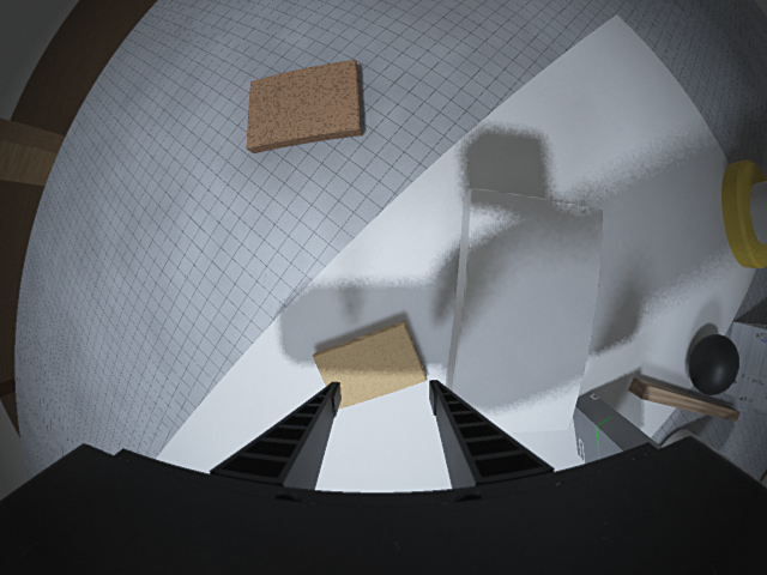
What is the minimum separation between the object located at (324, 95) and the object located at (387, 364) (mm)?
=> 99
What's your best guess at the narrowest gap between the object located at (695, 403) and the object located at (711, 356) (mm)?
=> 7
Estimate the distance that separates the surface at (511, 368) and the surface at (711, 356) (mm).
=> 152
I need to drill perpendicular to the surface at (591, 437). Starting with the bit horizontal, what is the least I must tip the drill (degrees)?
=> 0
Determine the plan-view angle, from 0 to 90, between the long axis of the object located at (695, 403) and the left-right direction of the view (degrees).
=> 18
